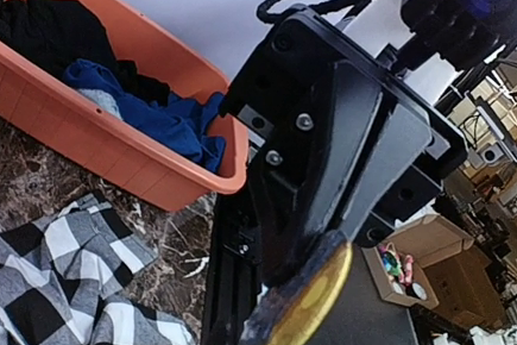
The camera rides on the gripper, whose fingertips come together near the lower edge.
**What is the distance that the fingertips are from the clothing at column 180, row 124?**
42.2 cm

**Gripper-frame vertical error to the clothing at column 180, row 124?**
down 12.4 cm

